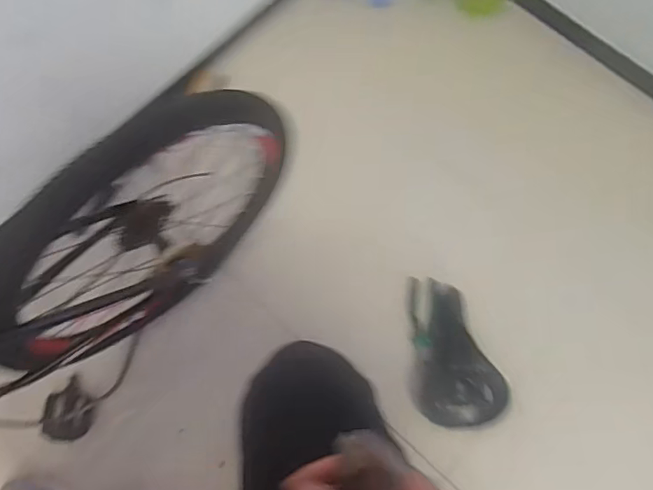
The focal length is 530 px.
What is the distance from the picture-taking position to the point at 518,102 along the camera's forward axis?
102.7 cm

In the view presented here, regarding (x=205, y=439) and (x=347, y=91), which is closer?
(x=205, y=439)

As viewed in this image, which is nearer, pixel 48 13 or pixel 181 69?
pixel 48 13

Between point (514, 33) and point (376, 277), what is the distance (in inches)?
21.81

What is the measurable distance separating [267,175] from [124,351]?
381mm

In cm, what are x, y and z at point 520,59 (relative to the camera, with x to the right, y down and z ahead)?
(37.8, -36.1, 102.0)

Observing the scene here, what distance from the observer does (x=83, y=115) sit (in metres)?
0.919

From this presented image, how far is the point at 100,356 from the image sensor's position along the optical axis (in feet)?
2.855

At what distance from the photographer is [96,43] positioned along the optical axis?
89.8cm

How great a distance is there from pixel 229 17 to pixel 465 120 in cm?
49.2

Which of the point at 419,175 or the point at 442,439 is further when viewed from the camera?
the point at 419,175

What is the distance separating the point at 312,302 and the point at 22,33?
648mm

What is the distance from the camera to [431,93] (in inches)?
38.91

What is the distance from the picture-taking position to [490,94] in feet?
3.271

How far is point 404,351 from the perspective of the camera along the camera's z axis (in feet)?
2.990

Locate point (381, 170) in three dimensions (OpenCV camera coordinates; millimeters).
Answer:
(98, -133, 939)

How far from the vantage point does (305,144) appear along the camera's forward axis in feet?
3.106

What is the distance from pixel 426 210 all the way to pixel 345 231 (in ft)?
0.500

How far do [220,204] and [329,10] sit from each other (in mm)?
513

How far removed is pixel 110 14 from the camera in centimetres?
89.8

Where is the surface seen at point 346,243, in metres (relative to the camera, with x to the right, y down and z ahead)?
(0.038, -0.003, 0.960)
